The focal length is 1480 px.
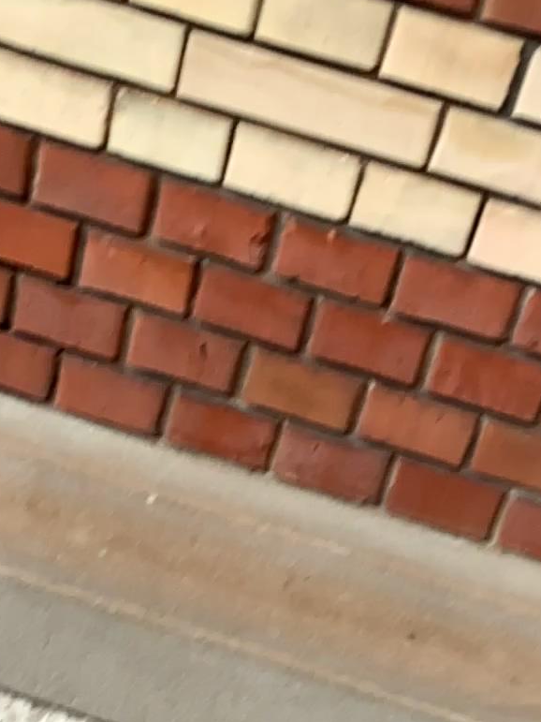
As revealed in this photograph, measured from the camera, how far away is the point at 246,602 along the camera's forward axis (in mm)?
1559

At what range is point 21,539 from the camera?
1.57 meters

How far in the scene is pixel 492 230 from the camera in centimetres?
144

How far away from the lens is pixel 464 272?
4.78 feet

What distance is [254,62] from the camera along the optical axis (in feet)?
4.67

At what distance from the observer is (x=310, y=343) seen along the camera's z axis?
151cm

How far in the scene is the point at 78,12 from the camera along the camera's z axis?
4.71 feet

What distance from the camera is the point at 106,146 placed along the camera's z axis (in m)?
1.48

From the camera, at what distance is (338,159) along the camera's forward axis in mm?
1442
